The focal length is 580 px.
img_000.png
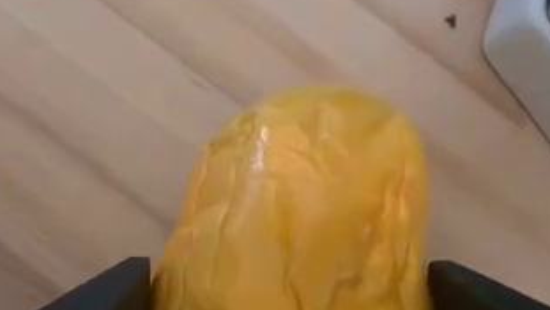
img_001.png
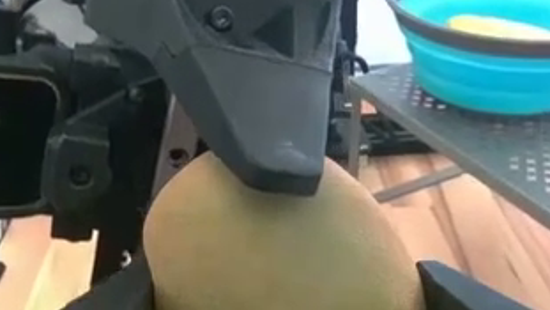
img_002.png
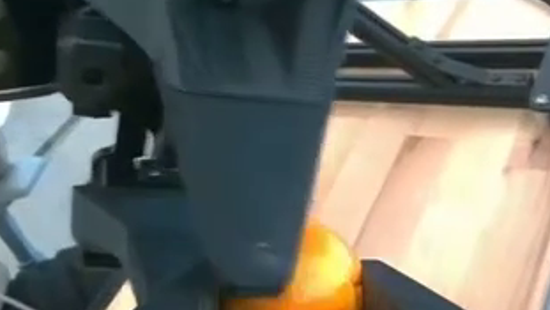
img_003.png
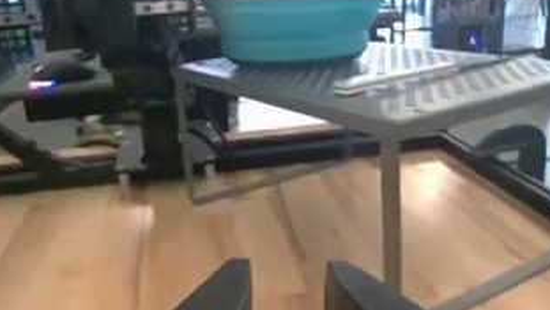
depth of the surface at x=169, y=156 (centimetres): 71.4
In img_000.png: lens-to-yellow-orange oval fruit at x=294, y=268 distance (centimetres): 9.4
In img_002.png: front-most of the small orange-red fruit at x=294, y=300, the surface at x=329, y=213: small orange-red fruit at x=294, y=300
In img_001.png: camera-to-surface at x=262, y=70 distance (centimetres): 12.0
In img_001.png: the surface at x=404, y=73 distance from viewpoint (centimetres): 54.8
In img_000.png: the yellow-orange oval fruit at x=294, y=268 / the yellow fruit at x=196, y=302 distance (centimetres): 1.7
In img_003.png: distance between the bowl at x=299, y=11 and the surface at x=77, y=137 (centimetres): 57.4
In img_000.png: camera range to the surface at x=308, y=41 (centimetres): 16.5
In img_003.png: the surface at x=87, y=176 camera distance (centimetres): 70.9
